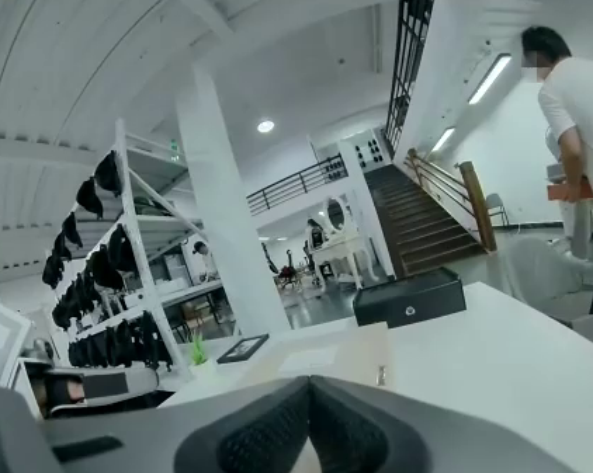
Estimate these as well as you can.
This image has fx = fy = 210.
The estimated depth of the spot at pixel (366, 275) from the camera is 128.0 inches.
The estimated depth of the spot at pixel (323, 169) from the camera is 257.9 inches.
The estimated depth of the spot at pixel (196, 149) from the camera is 52.1 inches.
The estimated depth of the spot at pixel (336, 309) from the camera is 102.4 inches.
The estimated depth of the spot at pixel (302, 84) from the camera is 209.7 inches.
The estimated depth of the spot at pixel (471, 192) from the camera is 93.4 inches.
